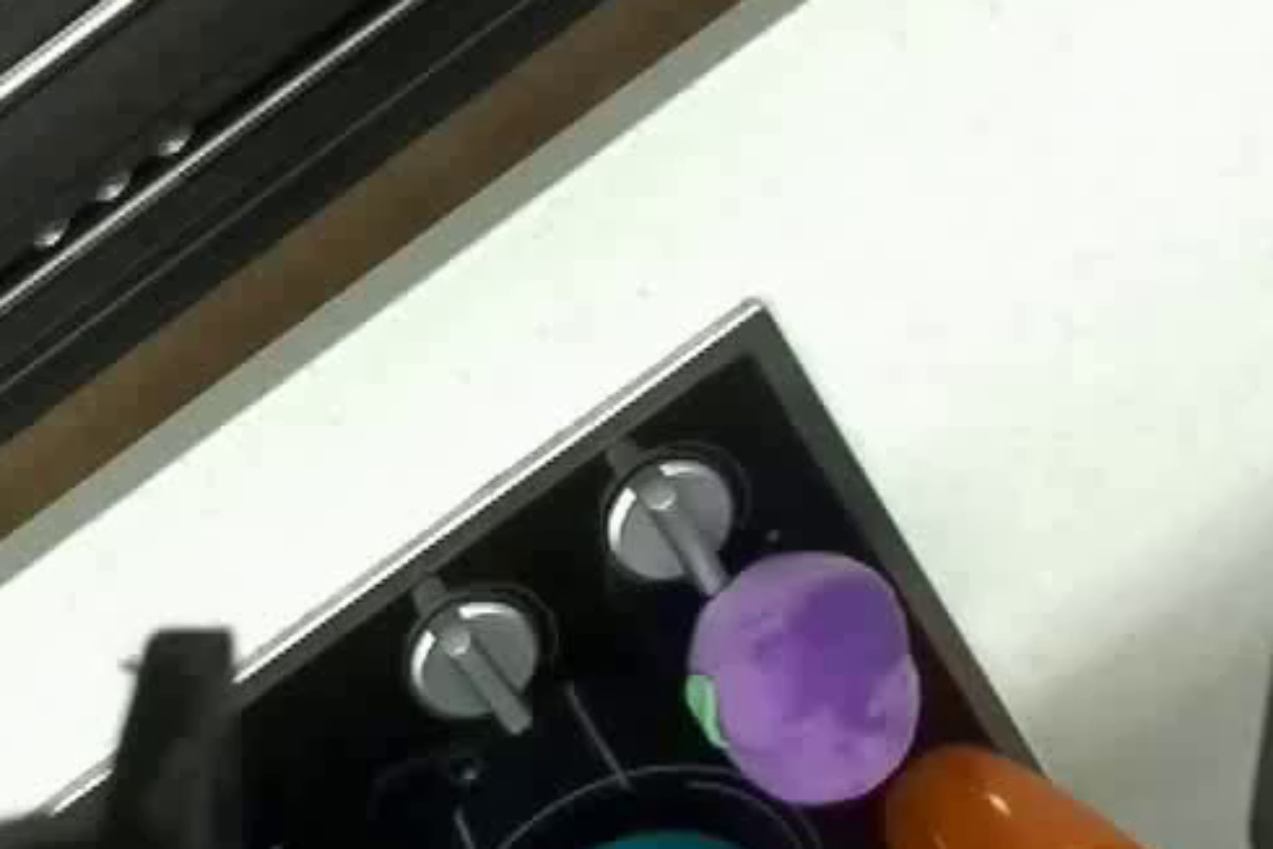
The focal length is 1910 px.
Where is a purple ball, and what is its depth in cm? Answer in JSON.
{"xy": [798, 637], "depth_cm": 55.2}
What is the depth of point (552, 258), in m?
0.541
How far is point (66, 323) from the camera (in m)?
0.684
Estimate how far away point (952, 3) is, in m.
0.533
